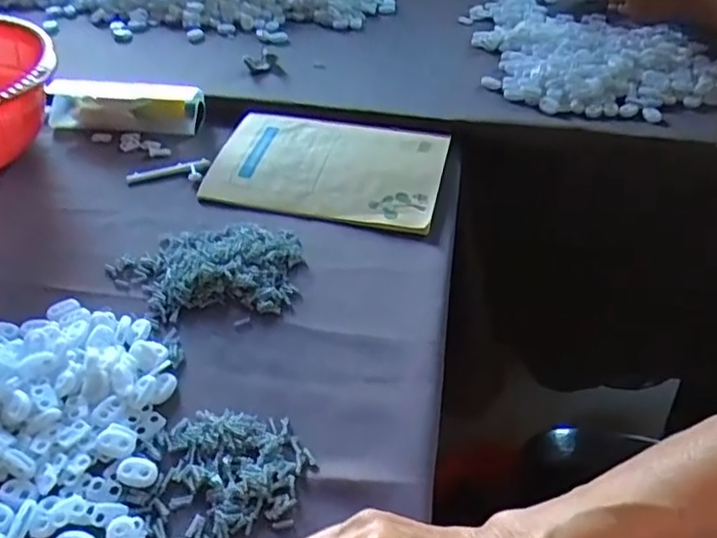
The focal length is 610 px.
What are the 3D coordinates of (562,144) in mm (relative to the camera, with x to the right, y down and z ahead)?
(200, -121, 601)

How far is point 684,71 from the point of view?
67.5 centimetres

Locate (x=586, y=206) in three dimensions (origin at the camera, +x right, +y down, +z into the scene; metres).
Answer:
(0.222, -0.061, 0.600)

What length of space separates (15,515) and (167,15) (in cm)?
68.2

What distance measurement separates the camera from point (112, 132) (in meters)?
0.638

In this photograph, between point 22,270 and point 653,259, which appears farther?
point 653,259

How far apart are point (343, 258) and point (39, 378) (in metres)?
0.229

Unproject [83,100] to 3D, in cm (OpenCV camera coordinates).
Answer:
(-28.5, -17.5, 63.7)

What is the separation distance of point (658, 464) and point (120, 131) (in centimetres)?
57.2

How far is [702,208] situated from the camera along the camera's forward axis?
56.7 cm

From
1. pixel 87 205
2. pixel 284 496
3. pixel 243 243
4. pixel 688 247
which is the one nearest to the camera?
pixel 284 496

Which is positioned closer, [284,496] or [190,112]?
[284,496]

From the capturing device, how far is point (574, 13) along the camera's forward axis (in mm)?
844

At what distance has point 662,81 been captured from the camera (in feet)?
2.180

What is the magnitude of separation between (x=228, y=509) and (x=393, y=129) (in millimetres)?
405

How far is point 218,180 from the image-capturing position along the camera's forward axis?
556 mm

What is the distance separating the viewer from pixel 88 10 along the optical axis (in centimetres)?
84.5

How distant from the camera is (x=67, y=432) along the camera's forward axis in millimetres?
365

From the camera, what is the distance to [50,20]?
2.728 feet

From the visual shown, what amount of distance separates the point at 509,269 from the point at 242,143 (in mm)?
320

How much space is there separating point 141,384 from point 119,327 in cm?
5.9

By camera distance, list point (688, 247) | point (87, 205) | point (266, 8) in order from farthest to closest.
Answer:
point (266, 8) > point (688, 247) > point (87, 205)

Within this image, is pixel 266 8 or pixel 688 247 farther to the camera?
pixel 266 8
